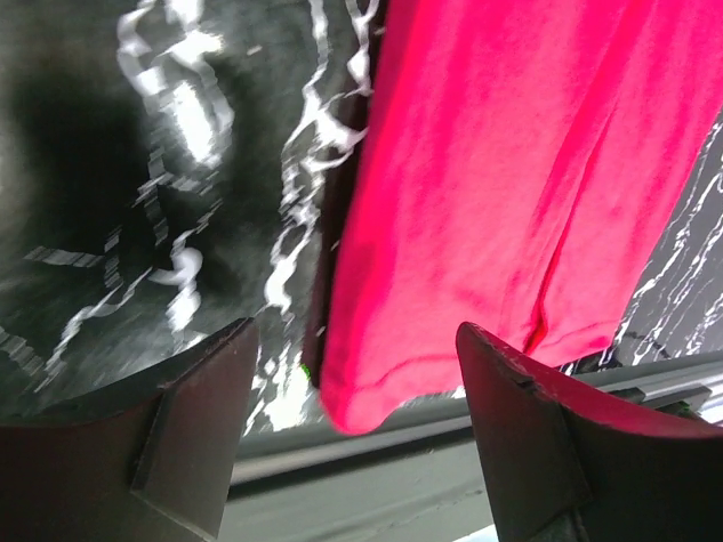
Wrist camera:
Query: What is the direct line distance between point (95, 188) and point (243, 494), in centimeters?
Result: 15.9cm.
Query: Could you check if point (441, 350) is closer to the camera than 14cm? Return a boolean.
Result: False
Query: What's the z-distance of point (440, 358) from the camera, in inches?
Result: 8.7in.
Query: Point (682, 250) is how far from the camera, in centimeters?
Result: 32.0cm.
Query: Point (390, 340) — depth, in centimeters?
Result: 18.7cm.
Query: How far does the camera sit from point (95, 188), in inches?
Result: 4.7in.
